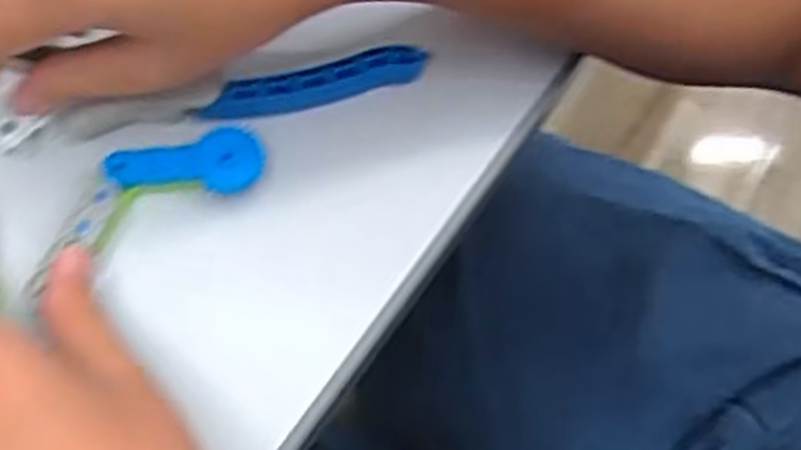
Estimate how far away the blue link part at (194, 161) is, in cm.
33.9
